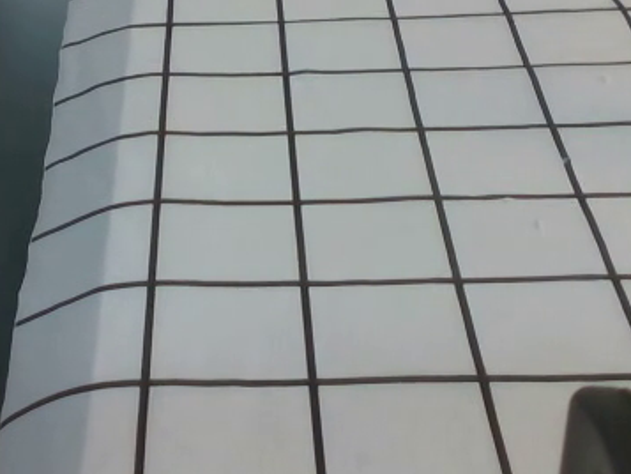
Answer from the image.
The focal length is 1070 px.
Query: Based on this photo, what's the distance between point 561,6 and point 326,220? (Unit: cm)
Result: Approximately 21.3 cm
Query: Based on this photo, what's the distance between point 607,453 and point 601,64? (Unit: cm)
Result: Approximately 44.5 cm
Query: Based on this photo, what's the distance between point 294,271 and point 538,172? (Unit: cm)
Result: Approximately 12.6 cm
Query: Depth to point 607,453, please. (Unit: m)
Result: Approximately 0.112 m
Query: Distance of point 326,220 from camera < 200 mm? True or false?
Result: False
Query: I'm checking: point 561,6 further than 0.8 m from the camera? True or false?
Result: False
